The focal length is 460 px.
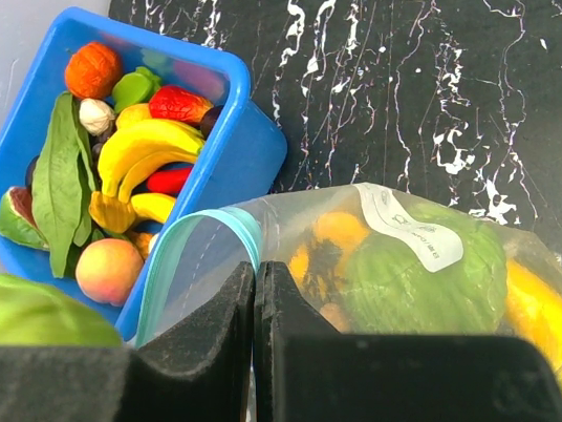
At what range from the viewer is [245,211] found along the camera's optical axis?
0.155m

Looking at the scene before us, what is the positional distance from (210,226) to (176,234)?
0.53 inches

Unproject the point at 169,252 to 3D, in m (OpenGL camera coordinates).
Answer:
(-0.041, -0.015, -0.165)

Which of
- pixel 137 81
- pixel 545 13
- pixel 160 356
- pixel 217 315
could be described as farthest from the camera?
pixel 137 81

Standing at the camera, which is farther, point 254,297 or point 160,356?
point 254,297

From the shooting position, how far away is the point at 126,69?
616 millimetres

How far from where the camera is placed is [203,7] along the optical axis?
24.85 inches

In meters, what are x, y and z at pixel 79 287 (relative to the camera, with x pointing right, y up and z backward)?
(-0.226, -0.085, -0.507)

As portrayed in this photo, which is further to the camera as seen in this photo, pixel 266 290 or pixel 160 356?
pixel 266 290

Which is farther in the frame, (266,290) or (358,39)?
(358,39)

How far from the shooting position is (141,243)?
1.753ft

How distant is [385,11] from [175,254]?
39.3cm

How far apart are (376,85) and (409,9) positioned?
8.0cm

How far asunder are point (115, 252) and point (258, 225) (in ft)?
1.253

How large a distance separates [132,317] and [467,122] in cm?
32.6

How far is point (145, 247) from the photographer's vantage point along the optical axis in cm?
53.1

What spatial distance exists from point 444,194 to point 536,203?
0.229ft

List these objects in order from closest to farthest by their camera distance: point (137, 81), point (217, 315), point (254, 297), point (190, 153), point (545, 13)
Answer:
point (217, 315)
point (254, 297)
point (545, 13)
point (190, 153)
point (137, 81)

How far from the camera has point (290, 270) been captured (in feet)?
0.505

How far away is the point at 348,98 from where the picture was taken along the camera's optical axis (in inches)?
18.05

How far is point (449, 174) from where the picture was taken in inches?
15.04

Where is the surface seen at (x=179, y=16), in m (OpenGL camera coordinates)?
(-0.146, 0.281, -0.659)

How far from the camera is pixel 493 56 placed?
0.386 metres
